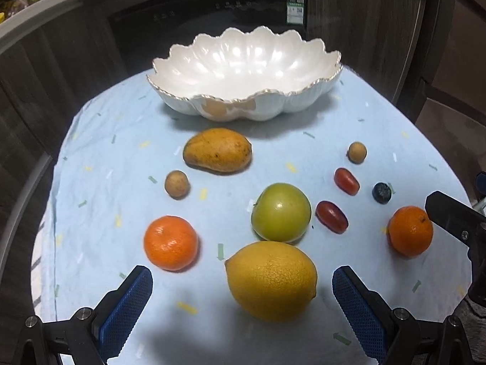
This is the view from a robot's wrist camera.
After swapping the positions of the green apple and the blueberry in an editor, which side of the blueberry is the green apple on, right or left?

right

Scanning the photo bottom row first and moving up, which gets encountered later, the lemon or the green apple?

the green apple

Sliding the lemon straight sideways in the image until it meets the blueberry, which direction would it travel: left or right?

right

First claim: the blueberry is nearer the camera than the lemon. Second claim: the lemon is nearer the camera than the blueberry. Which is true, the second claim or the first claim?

the second claim

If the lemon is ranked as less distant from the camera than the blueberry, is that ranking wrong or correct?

correct

